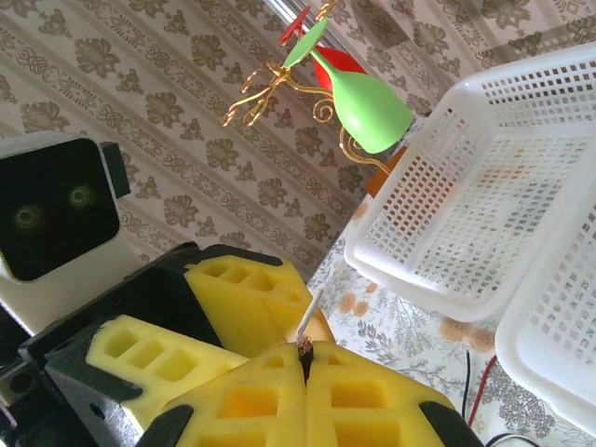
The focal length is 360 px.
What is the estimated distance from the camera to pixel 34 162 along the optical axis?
0.383ft

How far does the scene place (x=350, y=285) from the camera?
0.66 metres

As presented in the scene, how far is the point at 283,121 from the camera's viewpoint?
0.78 m

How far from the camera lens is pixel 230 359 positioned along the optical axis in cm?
9.8

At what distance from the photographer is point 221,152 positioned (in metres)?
0.74

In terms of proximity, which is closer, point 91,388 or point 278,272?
point 91,388

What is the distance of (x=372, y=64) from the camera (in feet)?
2.55

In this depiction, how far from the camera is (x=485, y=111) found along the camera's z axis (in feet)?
1.86

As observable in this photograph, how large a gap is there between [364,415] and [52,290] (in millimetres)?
126

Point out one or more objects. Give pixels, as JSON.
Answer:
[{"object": "pale-tipped cable", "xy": [308, 314]}]

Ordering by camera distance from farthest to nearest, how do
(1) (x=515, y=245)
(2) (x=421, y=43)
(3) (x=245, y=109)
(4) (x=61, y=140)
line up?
(3) (x=245, y=109) > (2) (x=421, y=43) > (1) (x=515, y=245) > (4) (x=61, y=140)

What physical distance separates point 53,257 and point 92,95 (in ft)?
2.04

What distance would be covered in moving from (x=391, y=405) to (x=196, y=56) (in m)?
0.75

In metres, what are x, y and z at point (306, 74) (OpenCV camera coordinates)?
(0.013, -0.324, 0.787)

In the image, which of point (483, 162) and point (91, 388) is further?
point (483, 162)

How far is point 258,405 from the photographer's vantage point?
0.239 feet

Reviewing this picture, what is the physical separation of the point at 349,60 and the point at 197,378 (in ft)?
2.07

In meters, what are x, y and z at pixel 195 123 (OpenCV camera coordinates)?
(-0.206, -0.195, 0.709)
